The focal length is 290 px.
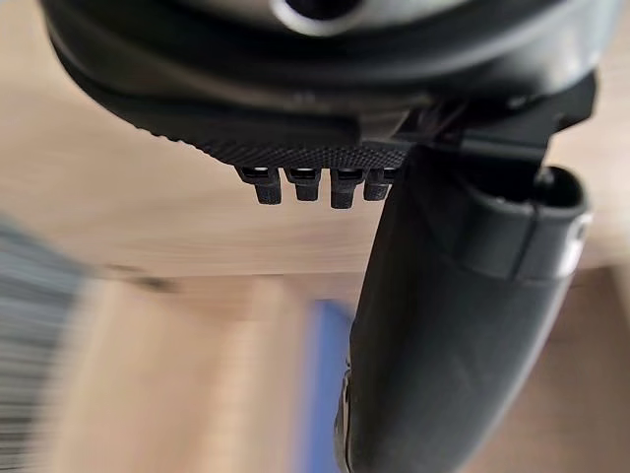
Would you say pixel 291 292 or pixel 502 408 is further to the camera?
pixel 291 292

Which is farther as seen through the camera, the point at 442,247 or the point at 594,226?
the point at 594,226

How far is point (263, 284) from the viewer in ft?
1.299

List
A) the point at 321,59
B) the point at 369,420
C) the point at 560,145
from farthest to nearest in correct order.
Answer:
the point at 560,145 > the point at 369,420 > the point at 321,59

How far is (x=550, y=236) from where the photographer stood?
42 millimetres

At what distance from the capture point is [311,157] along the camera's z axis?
0.261 ft

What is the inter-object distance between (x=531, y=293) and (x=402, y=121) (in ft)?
0.112

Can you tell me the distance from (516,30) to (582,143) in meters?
0.192

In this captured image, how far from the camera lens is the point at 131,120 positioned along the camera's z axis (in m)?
0.054

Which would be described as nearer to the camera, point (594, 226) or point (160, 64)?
point (160, 64)

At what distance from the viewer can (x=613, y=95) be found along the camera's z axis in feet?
0.487

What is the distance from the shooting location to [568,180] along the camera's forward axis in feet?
0.158

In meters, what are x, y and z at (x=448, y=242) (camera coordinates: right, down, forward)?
(0.019, -0.001, 0.046)

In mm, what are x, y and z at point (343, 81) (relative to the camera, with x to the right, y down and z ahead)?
(2, -25, 43)

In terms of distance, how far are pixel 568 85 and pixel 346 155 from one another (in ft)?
0.147

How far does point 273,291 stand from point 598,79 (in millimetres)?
365

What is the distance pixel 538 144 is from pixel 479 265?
0.067 feet

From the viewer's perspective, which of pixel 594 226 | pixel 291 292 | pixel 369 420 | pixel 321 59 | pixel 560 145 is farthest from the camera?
pixel 291 292

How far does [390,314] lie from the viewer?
5.7 cm

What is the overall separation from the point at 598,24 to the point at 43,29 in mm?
283

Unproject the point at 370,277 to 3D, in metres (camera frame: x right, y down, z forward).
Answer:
(0.010, 0.006, 0.068)

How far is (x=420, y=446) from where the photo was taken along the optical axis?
0.061m

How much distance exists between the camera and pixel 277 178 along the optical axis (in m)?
0.131
